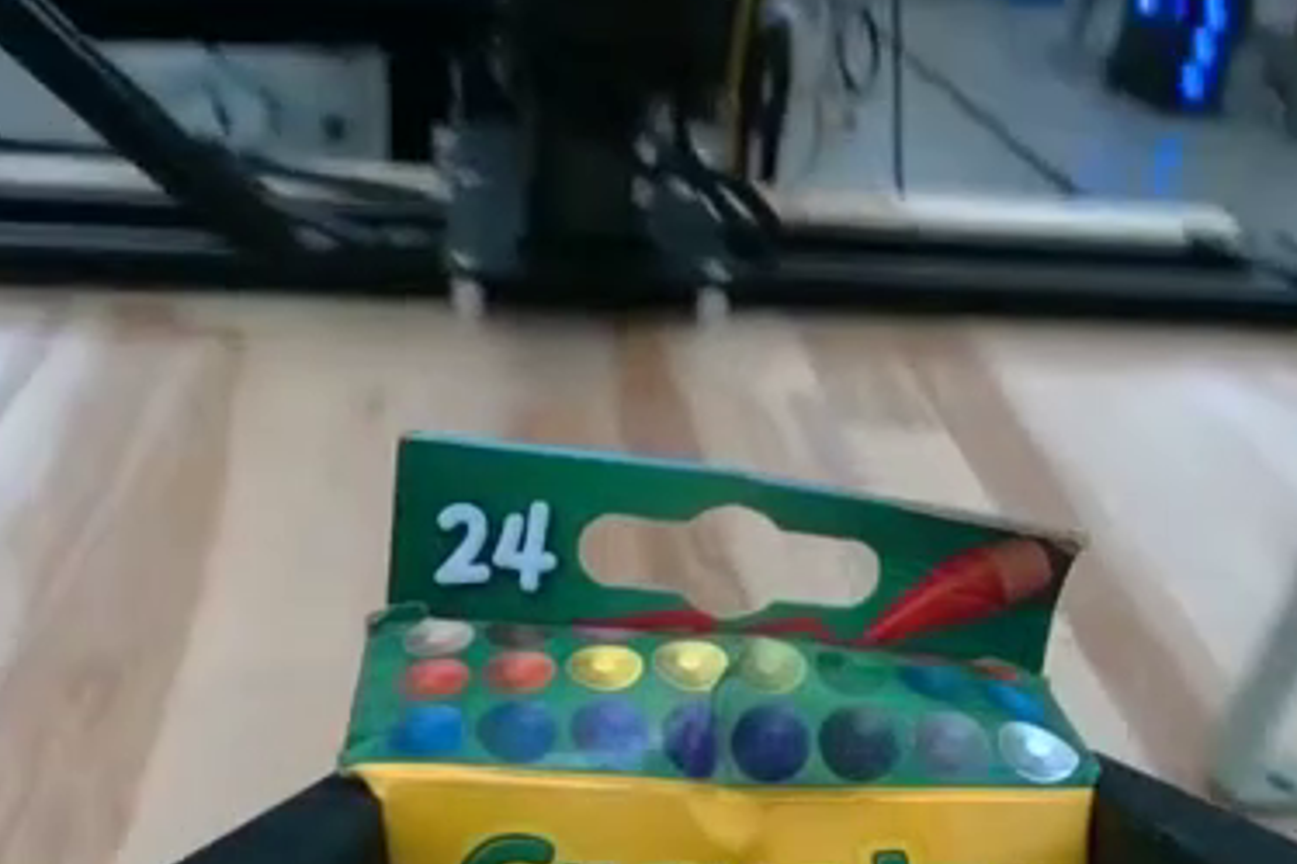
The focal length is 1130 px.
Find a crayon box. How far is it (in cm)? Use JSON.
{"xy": [740, 817], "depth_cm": 9.1}
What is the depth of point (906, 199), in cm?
64.4
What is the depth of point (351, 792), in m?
0.09
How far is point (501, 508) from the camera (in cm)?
10.6
